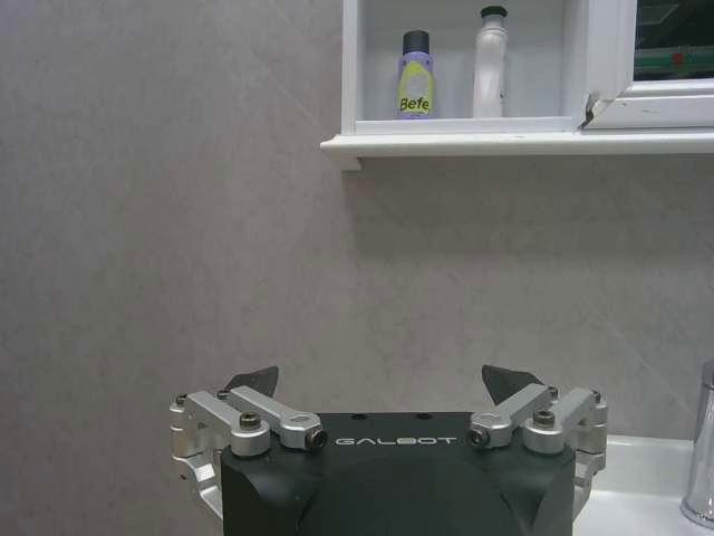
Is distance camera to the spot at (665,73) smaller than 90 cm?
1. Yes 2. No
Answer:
1.
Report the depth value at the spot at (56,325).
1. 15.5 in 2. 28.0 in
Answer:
2.
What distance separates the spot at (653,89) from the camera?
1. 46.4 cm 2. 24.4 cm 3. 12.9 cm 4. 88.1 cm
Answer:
1.
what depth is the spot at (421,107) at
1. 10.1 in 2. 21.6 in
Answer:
2.
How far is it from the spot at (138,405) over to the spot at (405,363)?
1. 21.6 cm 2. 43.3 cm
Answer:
2.
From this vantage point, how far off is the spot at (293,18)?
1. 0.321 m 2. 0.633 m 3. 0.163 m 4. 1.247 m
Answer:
2.
